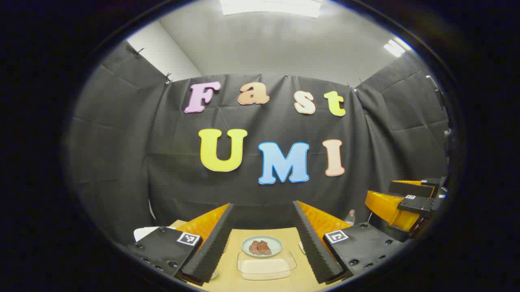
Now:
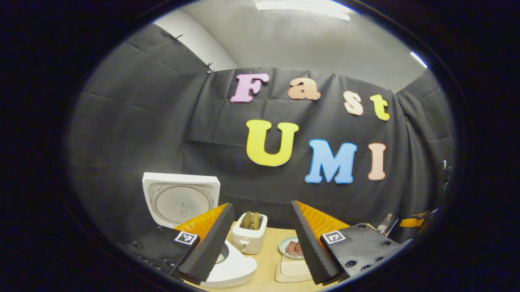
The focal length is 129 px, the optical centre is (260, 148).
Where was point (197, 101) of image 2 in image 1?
[156, 114]
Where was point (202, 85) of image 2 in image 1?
[160, 98]
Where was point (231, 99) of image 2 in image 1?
[185, 110]
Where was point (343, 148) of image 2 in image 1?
[294, 148]
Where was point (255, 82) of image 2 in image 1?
[207, 91]
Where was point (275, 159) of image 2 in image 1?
[227, 164]
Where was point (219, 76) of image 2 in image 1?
[176, 87]
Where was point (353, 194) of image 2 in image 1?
[311, 192]
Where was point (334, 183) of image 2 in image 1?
[289, 182]
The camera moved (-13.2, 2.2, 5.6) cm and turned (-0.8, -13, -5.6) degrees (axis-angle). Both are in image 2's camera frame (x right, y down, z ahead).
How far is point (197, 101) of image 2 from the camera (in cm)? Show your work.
Match in image 1: (156, 114)
Lens distortion: too large to triangulate
Estimated depth ~ 97.0 cm
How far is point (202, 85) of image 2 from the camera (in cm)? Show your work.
Match in image 1: (160, 98)
Lens distortion: too large to triangulate
Estimated depth ~ 99.5 cm
